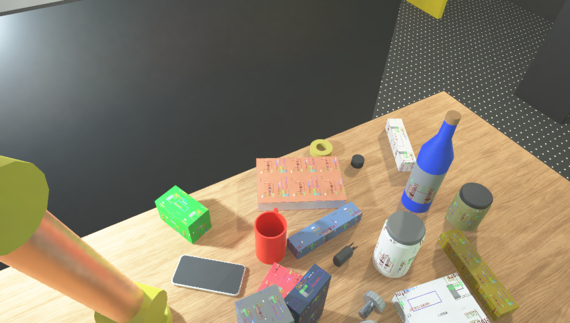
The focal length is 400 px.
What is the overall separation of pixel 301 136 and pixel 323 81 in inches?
10.35

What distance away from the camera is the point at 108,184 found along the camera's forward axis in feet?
4.21

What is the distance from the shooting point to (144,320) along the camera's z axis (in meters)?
0.69

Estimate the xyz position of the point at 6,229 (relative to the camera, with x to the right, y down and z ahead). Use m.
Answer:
(-0.253, 0.062, 0.359)

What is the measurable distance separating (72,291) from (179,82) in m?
0.77

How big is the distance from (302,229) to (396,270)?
0.752 ft

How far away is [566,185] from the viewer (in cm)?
111.6

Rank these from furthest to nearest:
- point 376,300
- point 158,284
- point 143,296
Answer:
point 158,284 > point 376,300 > point 143,296

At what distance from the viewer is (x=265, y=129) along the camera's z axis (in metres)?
1.51

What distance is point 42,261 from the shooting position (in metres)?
0.44

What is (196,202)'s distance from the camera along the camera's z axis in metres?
0.94

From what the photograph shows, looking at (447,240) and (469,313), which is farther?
(447,240)

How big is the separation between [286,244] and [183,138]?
1.883 ft

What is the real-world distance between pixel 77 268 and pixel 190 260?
1.391 ft

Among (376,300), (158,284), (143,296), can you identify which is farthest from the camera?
(158,284)

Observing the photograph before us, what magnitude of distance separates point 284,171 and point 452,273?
47.8 centimetres

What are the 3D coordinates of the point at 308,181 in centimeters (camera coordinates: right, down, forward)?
(6.1, 5.3, 104.8)

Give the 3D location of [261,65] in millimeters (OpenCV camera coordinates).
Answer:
(-78, -313, 1294)

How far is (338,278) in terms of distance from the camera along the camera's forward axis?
900 mm

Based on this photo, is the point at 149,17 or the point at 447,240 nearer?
the point at 447,240

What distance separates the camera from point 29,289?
86.0 centimetres

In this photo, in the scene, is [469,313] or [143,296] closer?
[143,296]

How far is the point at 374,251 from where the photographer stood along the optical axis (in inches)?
36.40
